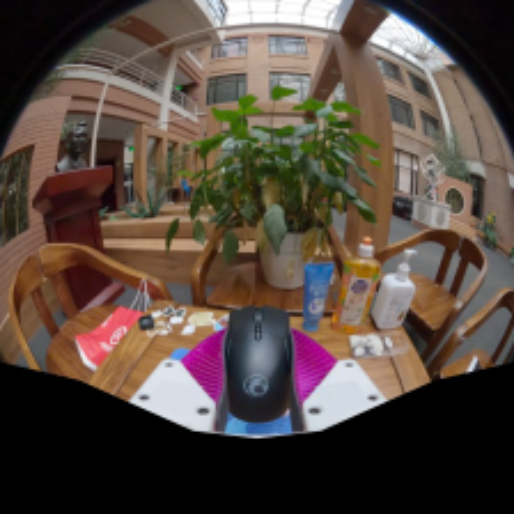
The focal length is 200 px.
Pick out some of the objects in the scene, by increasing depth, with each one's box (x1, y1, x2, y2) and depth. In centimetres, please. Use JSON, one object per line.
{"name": "clear plastic bag", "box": [349, 333, 408, 358], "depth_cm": 34.8}
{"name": "orange liquid bottle", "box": [330, 236, 381, 335], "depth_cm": 35.7}
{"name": "white pump bottle", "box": [372, 250, 418, 330], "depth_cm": 37.2}
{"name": "blue tube", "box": [303, 262, 335, 330], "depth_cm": 38.8}
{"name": "small black box", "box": [138, 314, 154, 330], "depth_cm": 40.6}
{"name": "wooden chair", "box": [190, 227, 351, 314], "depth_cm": 95.0}

